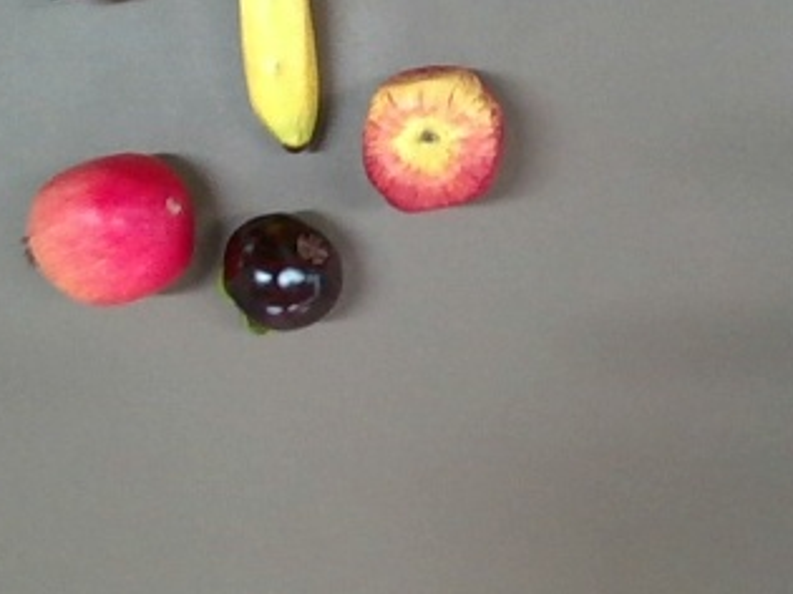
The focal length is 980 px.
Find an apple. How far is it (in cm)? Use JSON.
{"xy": [434, 122], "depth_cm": 44.5}
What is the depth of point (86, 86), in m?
0.51
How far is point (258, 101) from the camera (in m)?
0.48
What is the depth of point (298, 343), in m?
0.54
